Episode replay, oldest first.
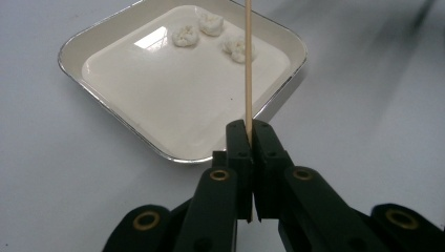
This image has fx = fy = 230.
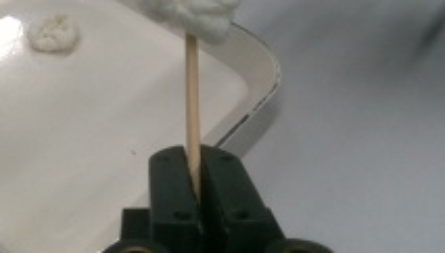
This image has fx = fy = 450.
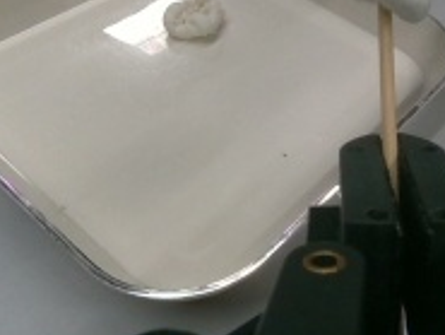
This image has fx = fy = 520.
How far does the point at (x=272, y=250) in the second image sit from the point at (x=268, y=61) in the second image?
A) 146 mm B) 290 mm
A
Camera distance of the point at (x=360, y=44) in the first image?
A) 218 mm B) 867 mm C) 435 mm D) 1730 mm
A
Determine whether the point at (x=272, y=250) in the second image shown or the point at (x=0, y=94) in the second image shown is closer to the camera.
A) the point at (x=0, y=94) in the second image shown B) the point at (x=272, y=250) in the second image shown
B
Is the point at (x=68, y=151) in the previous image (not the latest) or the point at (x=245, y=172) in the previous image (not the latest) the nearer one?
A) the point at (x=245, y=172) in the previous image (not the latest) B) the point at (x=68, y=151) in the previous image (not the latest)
A
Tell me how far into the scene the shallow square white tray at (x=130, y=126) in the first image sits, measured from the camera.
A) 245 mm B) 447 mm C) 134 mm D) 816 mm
C
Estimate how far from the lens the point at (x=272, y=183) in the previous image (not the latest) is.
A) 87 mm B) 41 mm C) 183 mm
C
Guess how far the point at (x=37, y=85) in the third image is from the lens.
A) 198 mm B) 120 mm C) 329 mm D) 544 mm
A
